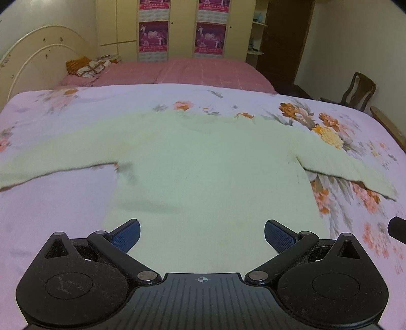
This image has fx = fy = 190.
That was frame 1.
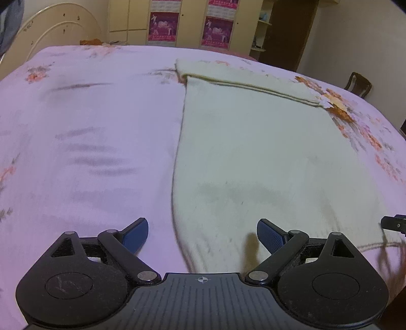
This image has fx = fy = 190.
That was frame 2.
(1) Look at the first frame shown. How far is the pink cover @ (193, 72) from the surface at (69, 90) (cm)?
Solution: Around 116.5 centimeters.
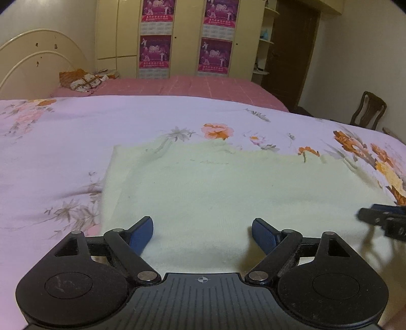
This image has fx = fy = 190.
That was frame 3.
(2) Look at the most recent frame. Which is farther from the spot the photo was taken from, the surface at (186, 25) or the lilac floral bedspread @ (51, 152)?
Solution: I'd go with the surface at (186, 25).
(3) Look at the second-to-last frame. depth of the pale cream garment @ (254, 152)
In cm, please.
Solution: Close to 23.7 centimeters.
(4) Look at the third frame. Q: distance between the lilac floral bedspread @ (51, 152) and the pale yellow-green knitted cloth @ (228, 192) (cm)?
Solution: 26.0 centimeters
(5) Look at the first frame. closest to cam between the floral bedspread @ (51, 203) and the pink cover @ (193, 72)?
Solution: The floral bedspread is nearer the lens.
